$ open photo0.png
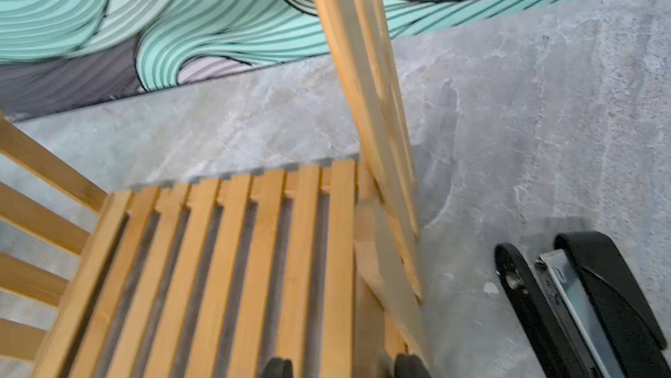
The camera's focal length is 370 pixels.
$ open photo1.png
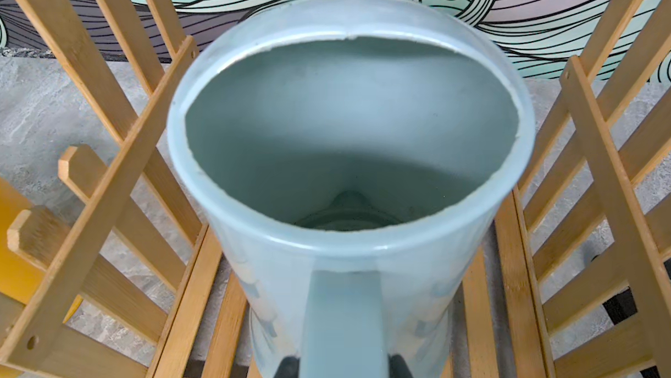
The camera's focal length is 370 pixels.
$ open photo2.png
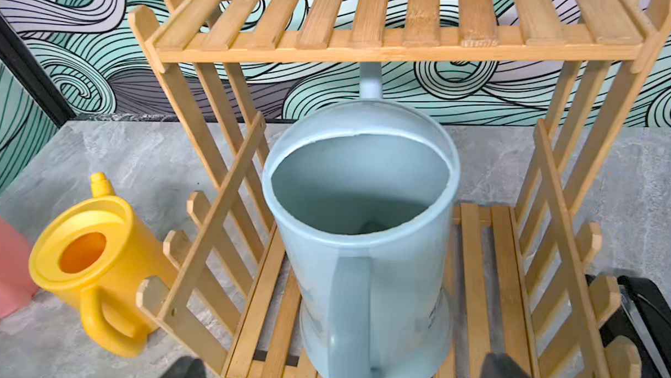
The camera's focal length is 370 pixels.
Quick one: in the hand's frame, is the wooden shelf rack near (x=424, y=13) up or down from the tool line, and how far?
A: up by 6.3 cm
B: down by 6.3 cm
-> A
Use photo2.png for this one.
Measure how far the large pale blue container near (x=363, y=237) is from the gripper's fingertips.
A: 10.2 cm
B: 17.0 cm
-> A
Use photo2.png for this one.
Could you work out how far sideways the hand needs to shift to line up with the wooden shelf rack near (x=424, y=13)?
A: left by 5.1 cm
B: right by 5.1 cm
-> B
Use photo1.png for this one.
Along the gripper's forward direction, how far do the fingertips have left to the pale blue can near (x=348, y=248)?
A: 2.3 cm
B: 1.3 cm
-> B
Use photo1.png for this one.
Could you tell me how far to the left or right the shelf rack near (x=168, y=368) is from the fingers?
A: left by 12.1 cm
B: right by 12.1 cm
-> A
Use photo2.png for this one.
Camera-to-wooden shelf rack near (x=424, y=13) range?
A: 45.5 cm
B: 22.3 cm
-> B
